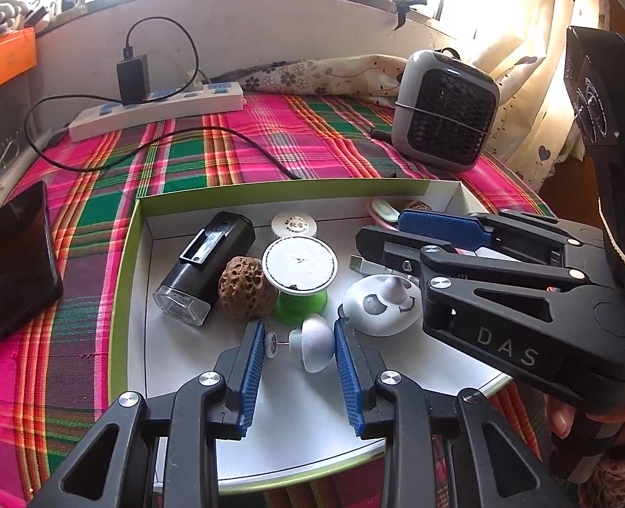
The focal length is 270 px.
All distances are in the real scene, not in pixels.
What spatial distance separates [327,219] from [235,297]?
0.10 meters

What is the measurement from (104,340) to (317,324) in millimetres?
114

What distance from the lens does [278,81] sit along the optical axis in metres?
0.38

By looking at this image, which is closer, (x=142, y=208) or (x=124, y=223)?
(x=142, y=208)

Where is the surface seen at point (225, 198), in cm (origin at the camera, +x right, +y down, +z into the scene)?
(-5.1, -3.3, 15.2)

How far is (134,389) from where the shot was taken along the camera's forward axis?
0.09 meters

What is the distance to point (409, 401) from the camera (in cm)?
6.7

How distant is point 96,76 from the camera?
0.28 m

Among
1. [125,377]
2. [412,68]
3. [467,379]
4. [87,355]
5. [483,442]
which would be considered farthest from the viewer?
[412,68]

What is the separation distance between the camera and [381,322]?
12.3 centimetres

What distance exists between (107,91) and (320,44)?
1.276ft

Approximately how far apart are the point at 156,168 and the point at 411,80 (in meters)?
0.27

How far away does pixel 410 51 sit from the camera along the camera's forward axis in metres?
0.43

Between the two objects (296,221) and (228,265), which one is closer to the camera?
(228,265)

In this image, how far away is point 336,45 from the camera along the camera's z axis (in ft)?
1.30

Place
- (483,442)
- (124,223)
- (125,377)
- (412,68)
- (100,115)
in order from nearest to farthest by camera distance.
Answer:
1. (483,442)
2. (125,377)
3. (124,223)
4. (412,68)
5. (100,115)

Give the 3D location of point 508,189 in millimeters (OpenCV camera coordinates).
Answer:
(288, -93, 316)

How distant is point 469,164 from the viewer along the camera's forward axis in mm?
276

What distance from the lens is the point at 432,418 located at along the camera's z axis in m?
0.06

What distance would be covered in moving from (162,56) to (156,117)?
0.16 meters

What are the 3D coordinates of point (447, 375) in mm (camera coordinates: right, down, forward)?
(75, 67, 128)

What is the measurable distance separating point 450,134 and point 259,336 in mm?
287

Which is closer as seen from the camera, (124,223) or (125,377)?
(125,377)
